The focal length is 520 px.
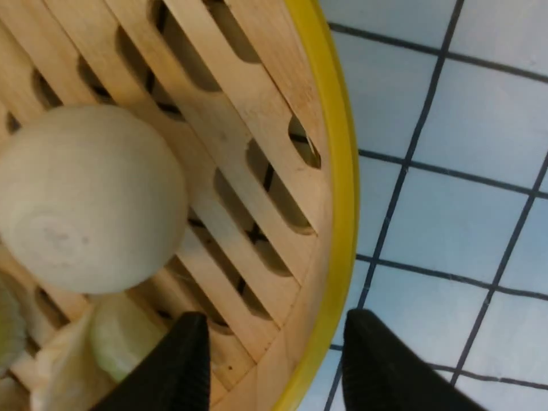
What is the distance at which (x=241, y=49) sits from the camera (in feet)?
0.508

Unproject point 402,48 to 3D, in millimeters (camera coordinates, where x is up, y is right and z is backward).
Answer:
(53, 44, -180)

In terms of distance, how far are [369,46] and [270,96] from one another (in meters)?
0.046

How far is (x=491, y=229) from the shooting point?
198 millimetres

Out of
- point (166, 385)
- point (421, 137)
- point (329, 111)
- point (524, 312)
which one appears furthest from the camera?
point (524, 312)

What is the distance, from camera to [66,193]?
0.389ft

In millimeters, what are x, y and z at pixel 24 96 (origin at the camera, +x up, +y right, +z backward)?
(32, -74, -152)

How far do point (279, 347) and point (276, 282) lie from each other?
2.1 cm

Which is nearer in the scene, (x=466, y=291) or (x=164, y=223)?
(x=164, y=223)

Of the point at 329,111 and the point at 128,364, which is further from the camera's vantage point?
the point at 128,364

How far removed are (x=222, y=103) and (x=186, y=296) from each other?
0.212 feet

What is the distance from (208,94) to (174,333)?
8.0 centimetres

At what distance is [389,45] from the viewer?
0.588 feet

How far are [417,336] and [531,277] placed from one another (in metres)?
0.049

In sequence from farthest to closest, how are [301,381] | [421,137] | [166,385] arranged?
[421,137] > [301,381] > [166,385]

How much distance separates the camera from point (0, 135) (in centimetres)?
15.5

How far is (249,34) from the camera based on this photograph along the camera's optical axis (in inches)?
5.96

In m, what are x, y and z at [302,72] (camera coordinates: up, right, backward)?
(0.039, 0.008, -0.153)

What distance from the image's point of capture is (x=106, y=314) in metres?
0.156

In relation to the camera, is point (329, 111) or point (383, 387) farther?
point (329, 111)

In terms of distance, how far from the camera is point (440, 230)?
0.197 metres

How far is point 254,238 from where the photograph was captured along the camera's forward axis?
171 mm

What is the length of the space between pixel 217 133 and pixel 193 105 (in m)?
0.011
